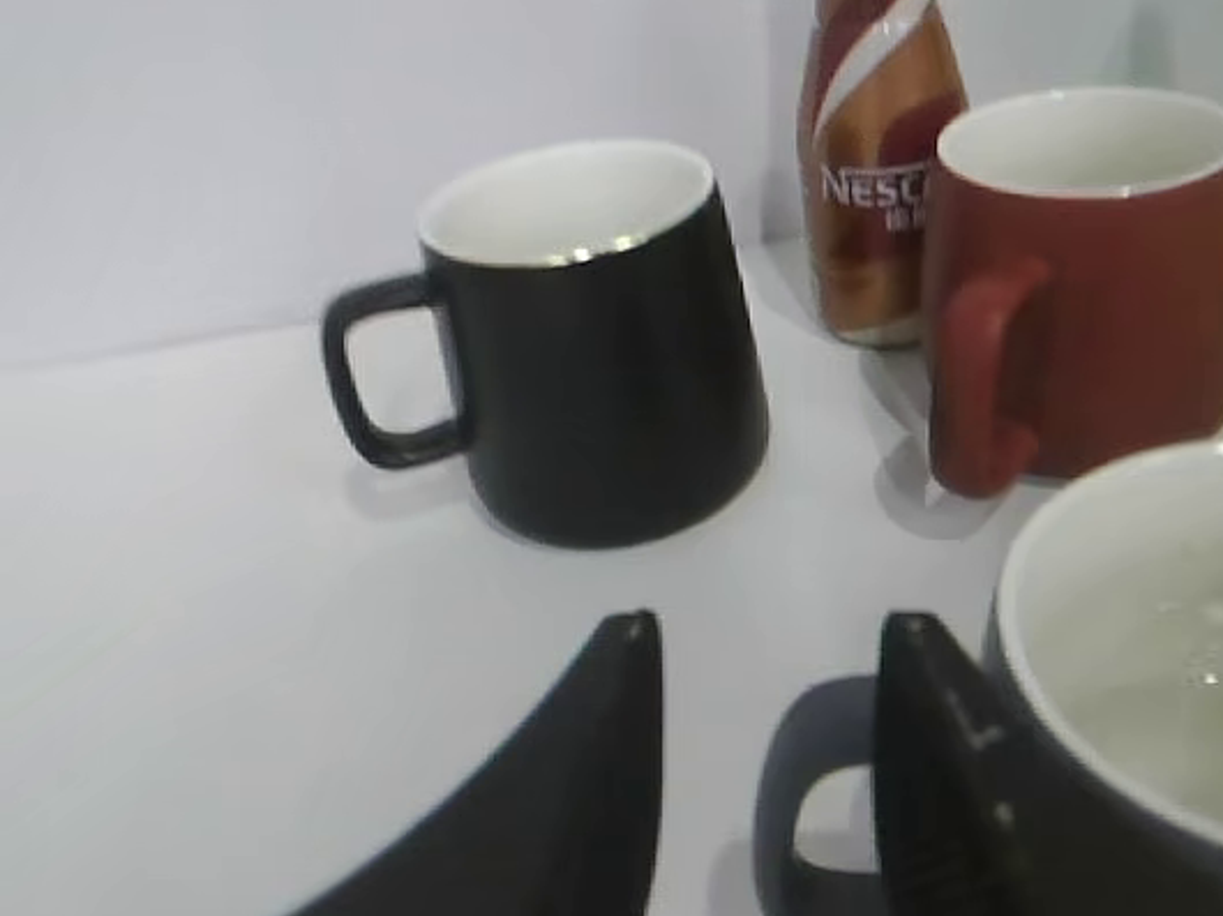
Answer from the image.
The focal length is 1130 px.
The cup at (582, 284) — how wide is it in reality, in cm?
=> around 11.2 cm
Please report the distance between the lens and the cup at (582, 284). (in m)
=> around 0.272 m
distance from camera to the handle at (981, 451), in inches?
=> around 10.6 in
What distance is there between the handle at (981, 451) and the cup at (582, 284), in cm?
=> around 10.3 cm
